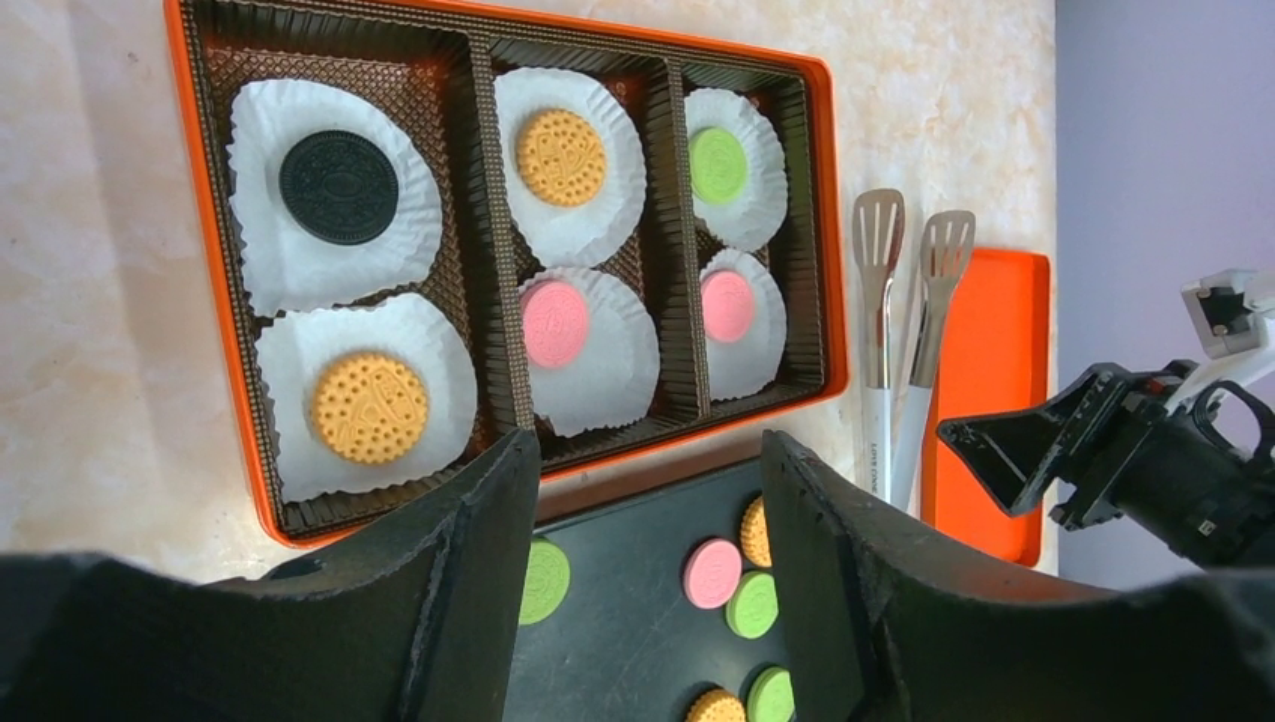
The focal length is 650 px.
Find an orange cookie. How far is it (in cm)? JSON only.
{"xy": [369, 406], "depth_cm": 28.2}
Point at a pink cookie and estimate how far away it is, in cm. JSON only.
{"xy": [710, 578], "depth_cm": 41.5}
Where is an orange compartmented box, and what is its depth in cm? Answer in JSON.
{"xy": [414, 53], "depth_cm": 28.0}
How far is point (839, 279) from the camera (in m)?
0.40
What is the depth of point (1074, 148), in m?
0.73
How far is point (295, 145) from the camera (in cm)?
26.5
